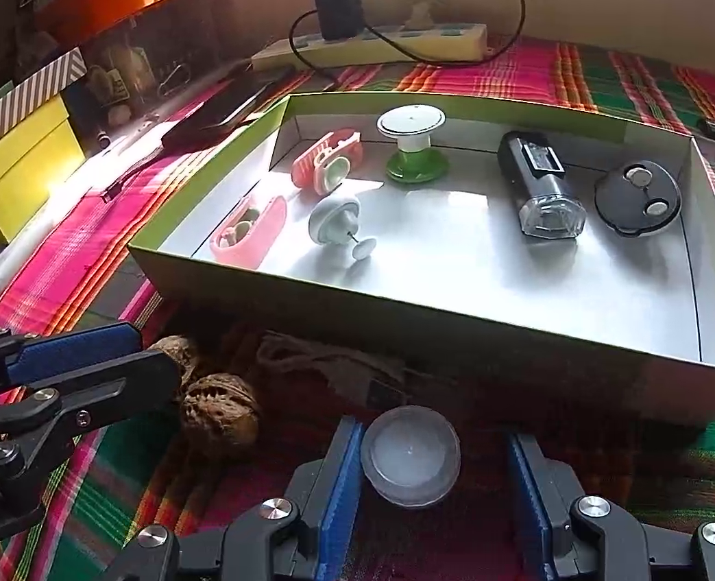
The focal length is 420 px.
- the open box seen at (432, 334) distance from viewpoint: 12.1 cm
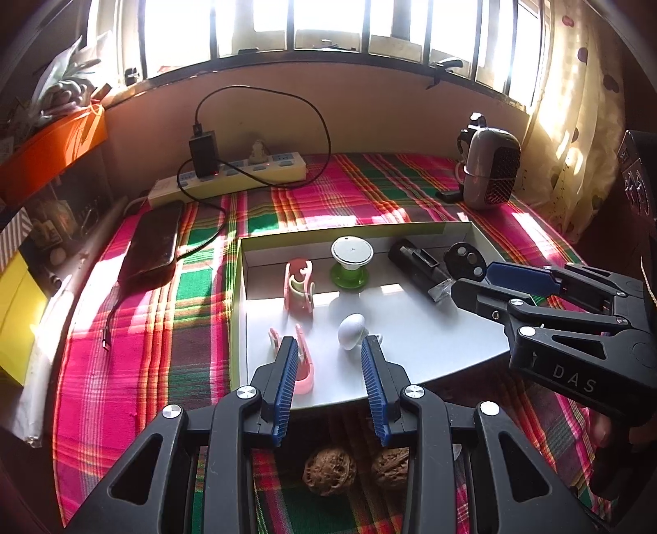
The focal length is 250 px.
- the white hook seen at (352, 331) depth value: 16.3 cm
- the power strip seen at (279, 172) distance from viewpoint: 34.6 cm
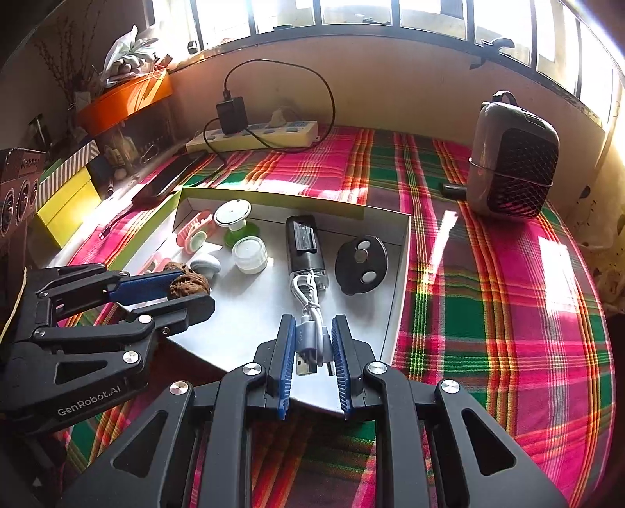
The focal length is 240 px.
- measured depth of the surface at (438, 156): 32.2 cm
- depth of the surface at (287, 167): 31.1 cm
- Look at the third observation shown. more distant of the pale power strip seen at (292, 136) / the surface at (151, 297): the pale power strip seen at (292, 136)
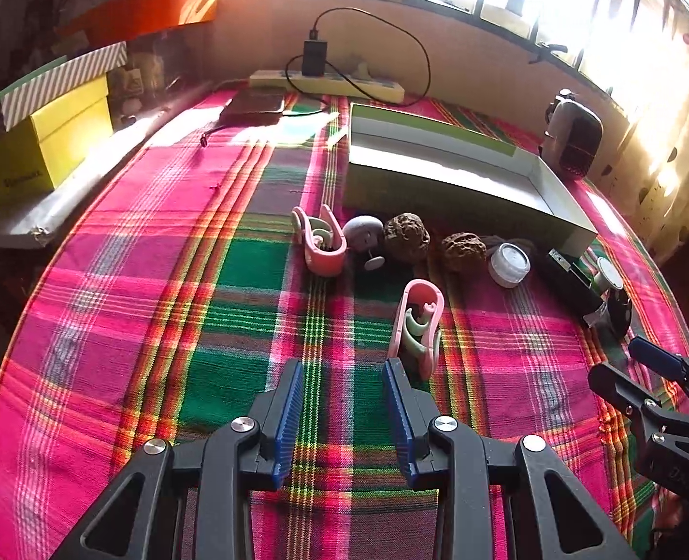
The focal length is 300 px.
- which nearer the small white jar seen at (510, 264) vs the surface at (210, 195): the small white jar seen at (510, 264)
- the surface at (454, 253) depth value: 16.9 cm
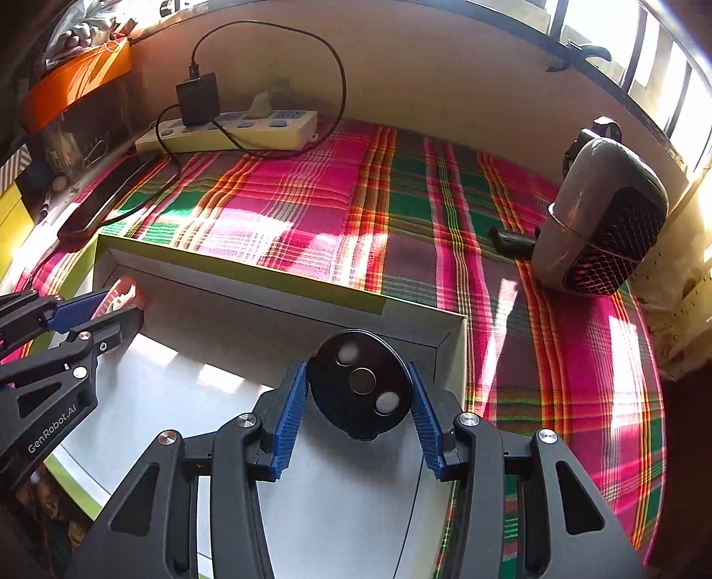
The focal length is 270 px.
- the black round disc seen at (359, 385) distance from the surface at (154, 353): 11.8 cm
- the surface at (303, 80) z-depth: 28.4 cm
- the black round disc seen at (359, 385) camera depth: 10.3 cm
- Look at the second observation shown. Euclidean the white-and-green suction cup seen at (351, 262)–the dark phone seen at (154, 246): 22.2 cm
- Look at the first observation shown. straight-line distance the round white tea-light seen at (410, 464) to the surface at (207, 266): 9.9 cm
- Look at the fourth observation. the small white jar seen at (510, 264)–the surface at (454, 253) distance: 4.3 cm
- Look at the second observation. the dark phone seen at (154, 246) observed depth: 23.8 cm
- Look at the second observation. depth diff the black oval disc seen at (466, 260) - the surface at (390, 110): -20.1 cm
